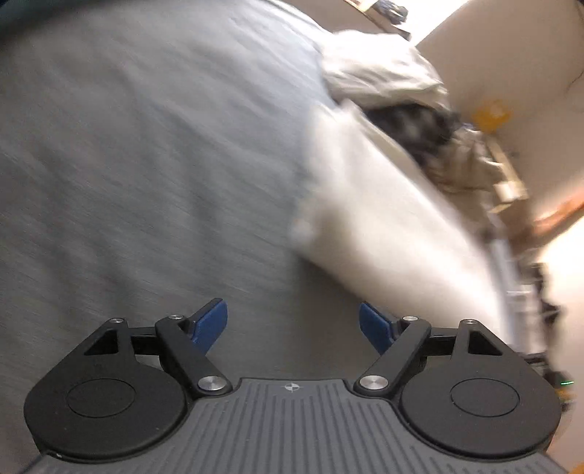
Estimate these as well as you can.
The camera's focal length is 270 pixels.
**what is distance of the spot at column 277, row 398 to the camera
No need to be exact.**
6 centimetres

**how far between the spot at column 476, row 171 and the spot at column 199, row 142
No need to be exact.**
51 centimetres

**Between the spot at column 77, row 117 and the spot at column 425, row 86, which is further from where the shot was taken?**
the spot at column 425, row 86

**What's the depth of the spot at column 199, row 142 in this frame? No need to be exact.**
22 centimetres

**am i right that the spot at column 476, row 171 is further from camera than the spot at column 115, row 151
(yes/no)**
yes

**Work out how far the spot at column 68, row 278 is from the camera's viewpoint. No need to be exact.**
12 centimetres

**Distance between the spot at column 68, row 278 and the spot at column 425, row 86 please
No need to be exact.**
57 centimetres

